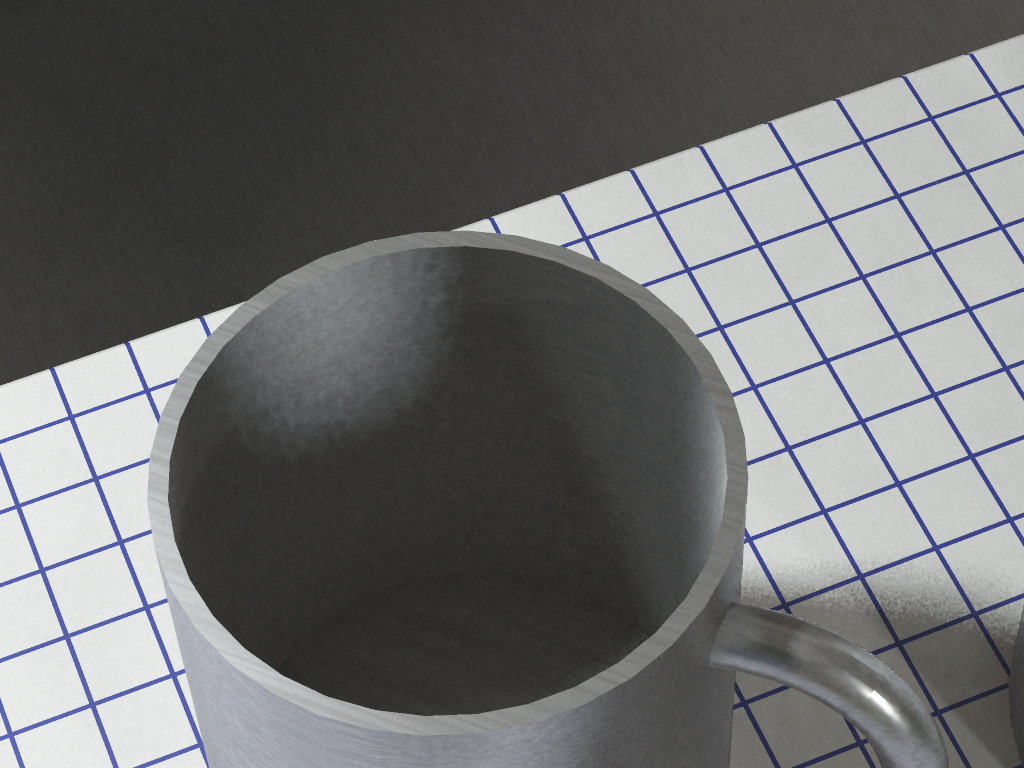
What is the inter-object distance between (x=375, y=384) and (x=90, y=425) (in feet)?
0.318

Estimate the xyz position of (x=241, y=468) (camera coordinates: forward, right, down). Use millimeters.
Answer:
(463, -43, 13)

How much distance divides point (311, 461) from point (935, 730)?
0.115m

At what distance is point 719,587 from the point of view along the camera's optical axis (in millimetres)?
413

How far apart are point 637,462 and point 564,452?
17mm

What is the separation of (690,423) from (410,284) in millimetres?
48

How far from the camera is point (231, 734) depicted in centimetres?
43.1

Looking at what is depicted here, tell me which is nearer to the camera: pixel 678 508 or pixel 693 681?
pixel 693 681

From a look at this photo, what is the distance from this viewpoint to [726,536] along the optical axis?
416 millimetres

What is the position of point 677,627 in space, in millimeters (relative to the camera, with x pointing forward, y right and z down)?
(408, 23, 34)

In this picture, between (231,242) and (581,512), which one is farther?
(231,242)

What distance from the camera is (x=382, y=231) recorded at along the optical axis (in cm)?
148.1

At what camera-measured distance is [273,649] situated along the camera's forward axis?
0.509 metres

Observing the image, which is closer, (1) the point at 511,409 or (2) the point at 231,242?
(1) the point at 511,409

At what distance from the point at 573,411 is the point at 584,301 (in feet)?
0.104

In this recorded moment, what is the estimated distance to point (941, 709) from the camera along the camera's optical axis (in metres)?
0.511

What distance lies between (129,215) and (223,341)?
3.503 ft

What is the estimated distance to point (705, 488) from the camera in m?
0.452

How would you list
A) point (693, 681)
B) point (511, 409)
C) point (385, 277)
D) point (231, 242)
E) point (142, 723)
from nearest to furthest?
point (693, 681), point (385, 277), point (511, 409), point (142, 723), point (231, 242)

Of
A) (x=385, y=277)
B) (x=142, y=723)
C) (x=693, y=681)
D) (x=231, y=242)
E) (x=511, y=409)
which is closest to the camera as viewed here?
(x=693, y=681)

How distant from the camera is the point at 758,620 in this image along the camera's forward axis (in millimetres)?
423

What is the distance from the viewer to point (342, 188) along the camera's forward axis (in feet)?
4.914

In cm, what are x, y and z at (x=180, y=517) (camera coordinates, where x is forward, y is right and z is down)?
(43.6, -4.9, 2.0)
